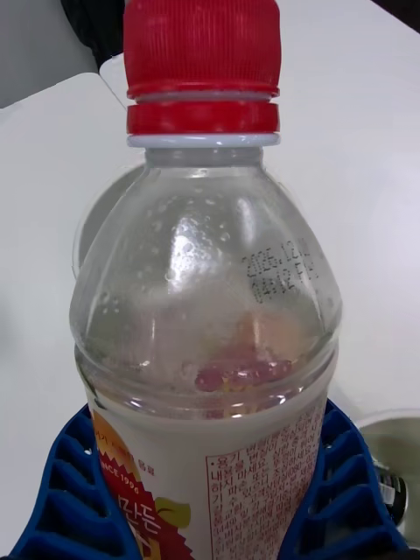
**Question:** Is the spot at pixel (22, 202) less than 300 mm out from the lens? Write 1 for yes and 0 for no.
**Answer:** 0

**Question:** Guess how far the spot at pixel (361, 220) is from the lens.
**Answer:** 554 mm

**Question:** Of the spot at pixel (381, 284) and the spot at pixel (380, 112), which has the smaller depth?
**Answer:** the spot at pixel (381, 284)

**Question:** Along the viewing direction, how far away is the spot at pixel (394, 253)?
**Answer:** 528 mm

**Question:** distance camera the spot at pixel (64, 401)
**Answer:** 468 mm

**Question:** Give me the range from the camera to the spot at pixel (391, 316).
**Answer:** 492 mm

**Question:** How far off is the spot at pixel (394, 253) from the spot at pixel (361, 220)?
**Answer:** 72 mm

